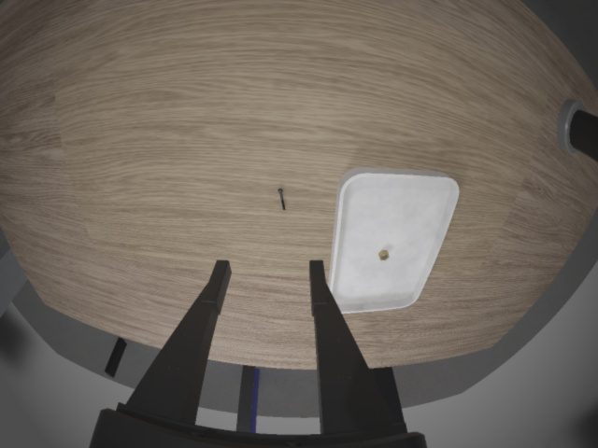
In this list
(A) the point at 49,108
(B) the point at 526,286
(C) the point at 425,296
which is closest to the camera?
(A) the point at 49,108

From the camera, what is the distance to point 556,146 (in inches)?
8.44

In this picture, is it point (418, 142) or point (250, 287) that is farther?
point (250, 287)

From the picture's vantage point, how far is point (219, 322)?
1.317 feet

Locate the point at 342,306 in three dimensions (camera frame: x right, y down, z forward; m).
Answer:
(0.068, 0.130, 0.365)

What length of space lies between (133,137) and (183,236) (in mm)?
141

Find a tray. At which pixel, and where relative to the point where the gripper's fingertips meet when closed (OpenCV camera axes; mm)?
(391, 228), offset (134, -24, 127)

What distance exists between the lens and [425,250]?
31.2 centimetres

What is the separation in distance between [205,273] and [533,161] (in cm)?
52.2

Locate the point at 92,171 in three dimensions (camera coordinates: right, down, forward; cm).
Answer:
(-27.0, -6.9, 23.4)

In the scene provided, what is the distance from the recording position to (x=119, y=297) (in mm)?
374

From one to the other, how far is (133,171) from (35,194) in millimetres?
259

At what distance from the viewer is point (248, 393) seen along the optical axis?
150.6 centimetres

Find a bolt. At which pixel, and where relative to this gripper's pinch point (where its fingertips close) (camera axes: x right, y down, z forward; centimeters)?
(281, 198), offset (0.1, -5.7, 10.2)

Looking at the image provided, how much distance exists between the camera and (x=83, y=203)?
10.19 inches

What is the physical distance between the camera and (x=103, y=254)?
12.29 inches

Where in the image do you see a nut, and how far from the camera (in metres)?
(383, 257), 0.311 metres

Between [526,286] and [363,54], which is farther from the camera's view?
[526,286]

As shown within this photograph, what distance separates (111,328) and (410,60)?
2.525 ft

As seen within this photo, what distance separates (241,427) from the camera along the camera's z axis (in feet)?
4.158
